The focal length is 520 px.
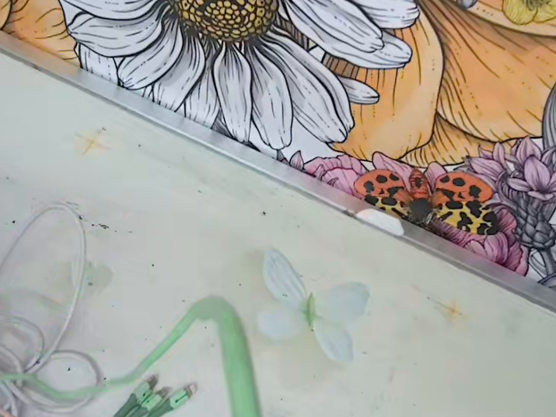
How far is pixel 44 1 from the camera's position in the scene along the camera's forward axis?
0.532 meters

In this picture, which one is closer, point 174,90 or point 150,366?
point 150,366

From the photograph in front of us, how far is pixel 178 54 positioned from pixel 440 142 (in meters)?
0.268

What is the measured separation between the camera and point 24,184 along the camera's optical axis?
455 millimetres

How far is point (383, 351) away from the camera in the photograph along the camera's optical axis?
1.489ft

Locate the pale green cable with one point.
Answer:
(245, 385)

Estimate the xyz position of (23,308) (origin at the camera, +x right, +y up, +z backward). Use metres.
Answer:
(-0.193, -0.072, -0.395)

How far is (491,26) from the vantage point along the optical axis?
0.409m

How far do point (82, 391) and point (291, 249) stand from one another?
21.1 cm

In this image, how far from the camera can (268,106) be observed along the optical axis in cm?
53.2

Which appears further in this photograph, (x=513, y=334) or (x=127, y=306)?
(x=513, y=334)

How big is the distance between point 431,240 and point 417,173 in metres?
0.078

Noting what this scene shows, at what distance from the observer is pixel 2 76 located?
516 millimetres

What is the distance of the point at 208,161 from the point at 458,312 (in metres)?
0.281

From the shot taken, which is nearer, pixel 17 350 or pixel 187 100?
pixel 17 350

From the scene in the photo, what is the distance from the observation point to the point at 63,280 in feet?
1.361

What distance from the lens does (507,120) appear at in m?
0.456

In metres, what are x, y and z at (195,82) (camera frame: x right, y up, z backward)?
(-0.085, 0.118, -0.540)
